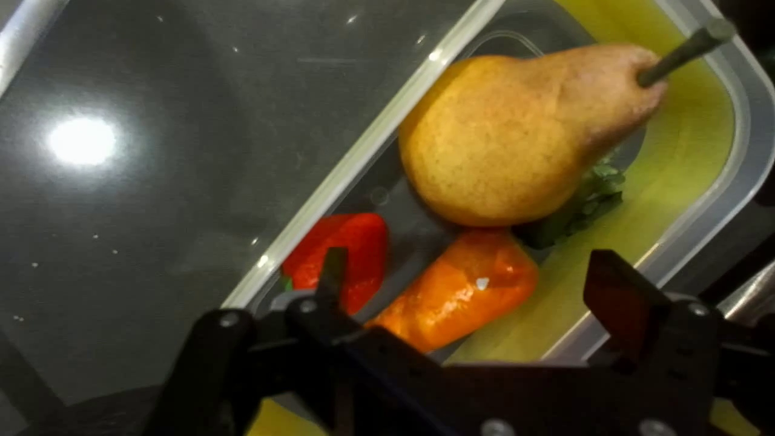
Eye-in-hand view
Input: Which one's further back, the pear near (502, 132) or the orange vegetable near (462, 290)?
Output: the orange vegetable
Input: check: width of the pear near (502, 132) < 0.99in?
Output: no
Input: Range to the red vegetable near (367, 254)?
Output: 20.0cm
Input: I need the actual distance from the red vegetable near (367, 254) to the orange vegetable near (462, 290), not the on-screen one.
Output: 4.5cm
